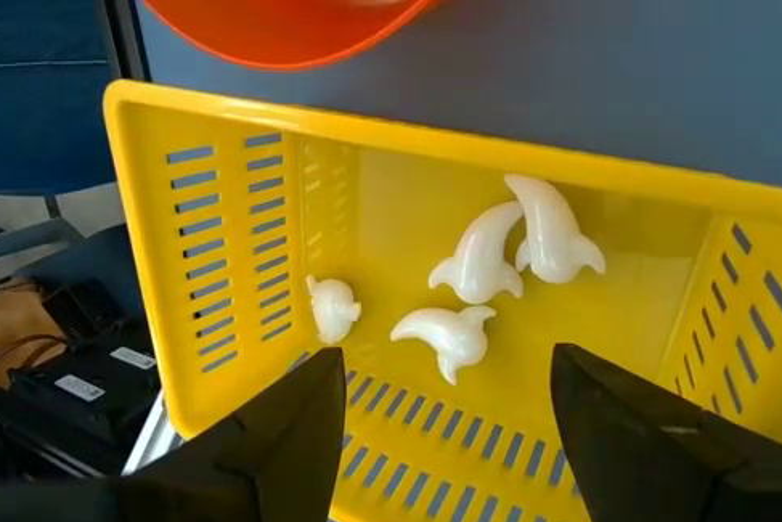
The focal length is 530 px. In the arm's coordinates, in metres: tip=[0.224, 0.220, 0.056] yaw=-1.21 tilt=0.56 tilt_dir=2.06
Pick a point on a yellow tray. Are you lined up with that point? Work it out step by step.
Yellow tray: at (211, 241)
Going straight down, the gripper lands at: (534, 287)
Error right in the image ≈ -0.087 m
Error up in the image ≈ 0.009 m
Image right, in the arm's axes = (cos(yaw), sin(yaw)) = (cos(-1.21), sin(-1.21)) = (0.353, -0.936)
Image up, in the arm's axes = (-sin(yaw), cos(yaw)) = (0.936, 0.353)
Move = error right × image right + error up × image up = -0.087 × (0.353, -0.936) + 0.009 × (0.936, 0.353) = (-0.022, 0.085) m
Goal = tip + move = (0.224, 0.220) + (-0.022, 0.085) = (0.202, 0.305) m
Distance to move = √((-0.022)² + 0.085²) = 0.088 m
Lined up (within 0.02 m)? 0.088 ≥ 0.02, so no
